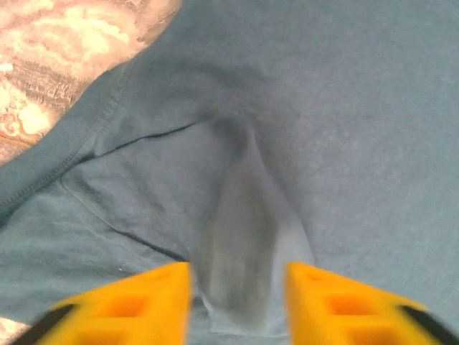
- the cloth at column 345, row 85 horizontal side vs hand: Right
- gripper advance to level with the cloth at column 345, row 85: 12.6 centimetres
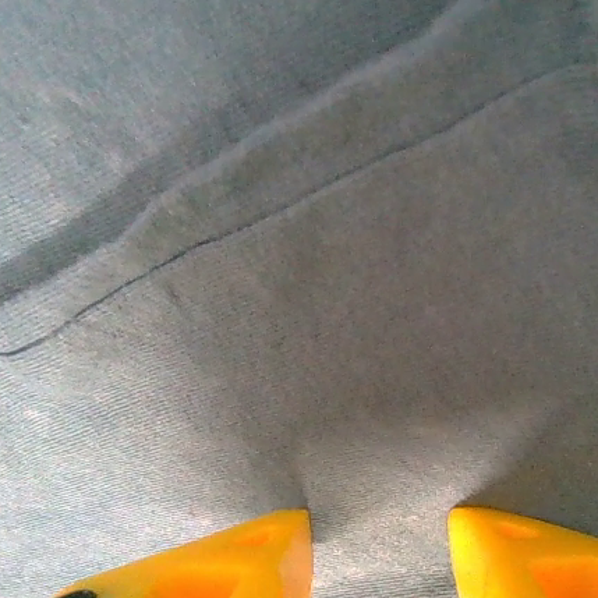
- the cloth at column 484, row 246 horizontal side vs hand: Right
